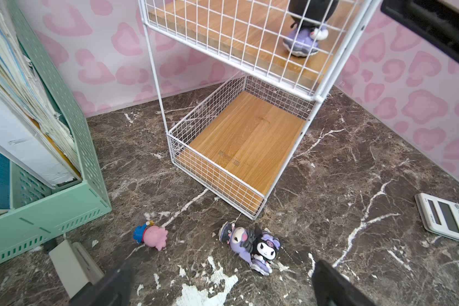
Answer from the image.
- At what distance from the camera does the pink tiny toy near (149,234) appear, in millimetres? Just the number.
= 284
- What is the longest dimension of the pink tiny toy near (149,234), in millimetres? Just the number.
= 50
